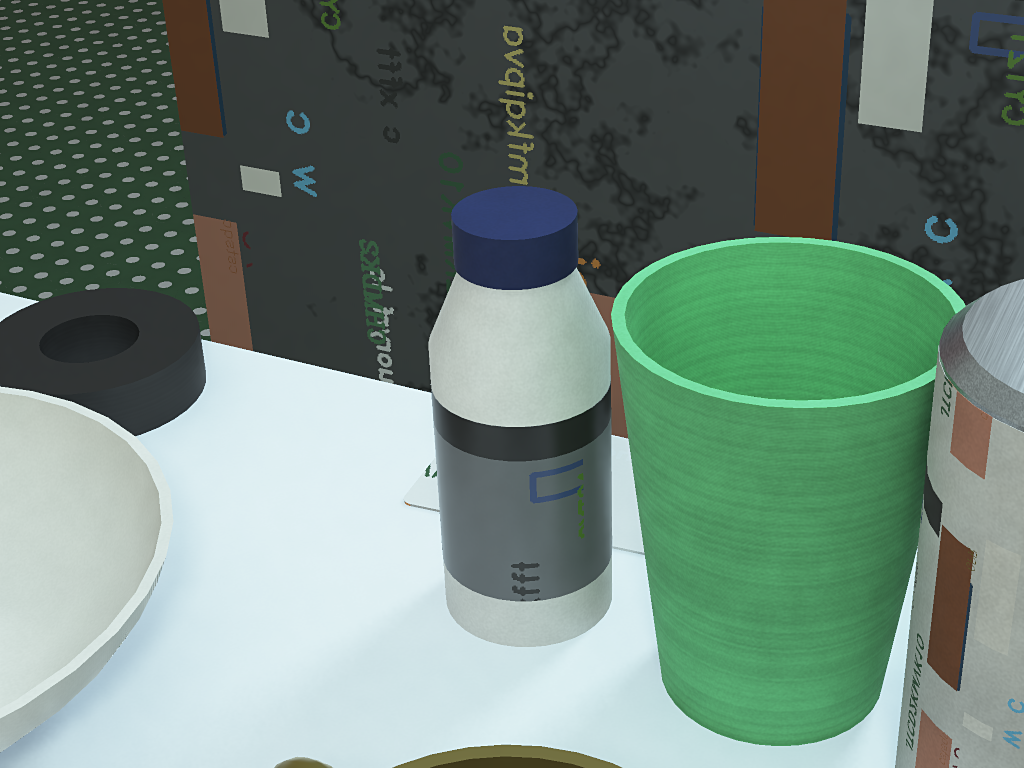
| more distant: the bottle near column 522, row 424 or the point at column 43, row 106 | the point at column 43, row 106 |
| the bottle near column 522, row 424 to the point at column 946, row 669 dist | 11.6cm |
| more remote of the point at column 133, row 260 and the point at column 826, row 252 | the point at column 133, row 260 |
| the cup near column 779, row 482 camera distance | 36.5cm |
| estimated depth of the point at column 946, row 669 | 35.4cm |
